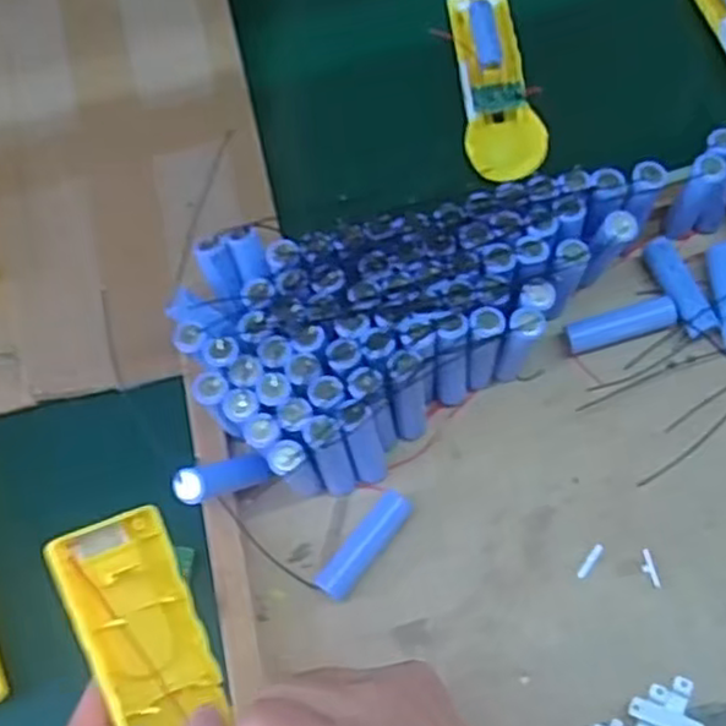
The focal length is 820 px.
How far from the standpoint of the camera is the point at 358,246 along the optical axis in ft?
1.478

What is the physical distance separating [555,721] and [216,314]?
274 mm

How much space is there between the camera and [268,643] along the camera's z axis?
42.1 centimetres

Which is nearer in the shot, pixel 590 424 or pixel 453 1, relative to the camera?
pixel 590 424

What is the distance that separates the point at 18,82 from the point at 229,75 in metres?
0.151

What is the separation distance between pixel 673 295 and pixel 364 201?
187 mm

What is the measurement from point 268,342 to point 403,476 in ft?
0.354

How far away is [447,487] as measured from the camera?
1.487 ft

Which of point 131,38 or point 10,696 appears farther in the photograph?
point 131,38

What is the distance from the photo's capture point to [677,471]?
0.436m

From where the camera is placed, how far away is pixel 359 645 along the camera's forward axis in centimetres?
41.8

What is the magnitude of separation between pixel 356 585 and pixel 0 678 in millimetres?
195

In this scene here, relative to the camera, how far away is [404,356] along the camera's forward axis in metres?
0.419

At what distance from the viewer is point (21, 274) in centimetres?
54.7

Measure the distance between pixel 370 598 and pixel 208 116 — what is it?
13.96 inches

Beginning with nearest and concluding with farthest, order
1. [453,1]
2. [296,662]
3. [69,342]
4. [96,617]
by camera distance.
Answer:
[96,617]
[296,662]
[69,342]
[453,1]

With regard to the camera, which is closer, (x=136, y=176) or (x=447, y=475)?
(x=447, y=475)

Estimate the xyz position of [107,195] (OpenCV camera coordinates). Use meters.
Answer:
(-0.167, -0.108, 0.566)

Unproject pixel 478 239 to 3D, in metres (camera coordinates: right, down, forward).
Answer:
(0.063, -0.066, 0.445)

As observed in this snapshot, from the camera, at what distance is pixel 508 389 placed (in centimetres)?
47.3

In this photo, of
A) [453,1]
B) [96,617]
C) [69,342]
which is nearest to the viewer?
[96,617]

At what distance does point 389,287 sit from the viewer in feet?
1.434

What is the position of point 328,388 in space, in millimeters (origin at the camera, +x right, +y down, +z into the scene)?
(-17, 14, 417)
